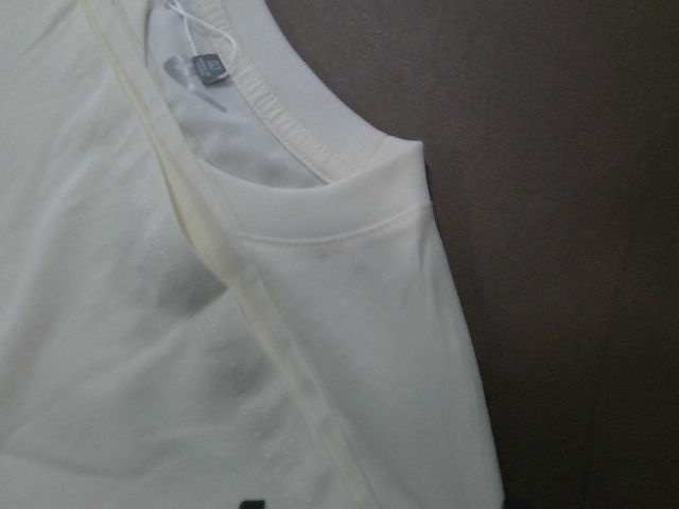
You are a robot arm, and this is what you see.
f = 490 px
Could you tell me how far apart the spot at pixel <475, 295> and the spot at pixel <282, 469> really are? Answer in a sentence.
Taking depth into account, the spot at pixel <475, 295> and the spot at pixel <282, 469> are 8.8 cm apart.

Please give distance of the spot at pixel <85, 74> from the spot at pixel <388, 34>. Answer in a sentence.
Going straight from the spot at pixel <85, 74> to the spot at pixel <388, 34> covers 13.7 cm.

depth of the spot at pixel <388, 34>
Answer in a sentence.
The spot at pixel <388, 34> is at a depth of 19.1 cm.

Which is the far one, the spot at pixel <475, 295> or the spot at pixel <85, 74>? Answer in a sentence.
Between the spot at pixel <475, 295> and the spot at pixel <85, 74>, the object deeper in the scene is the spot at pixel <85, 74>.

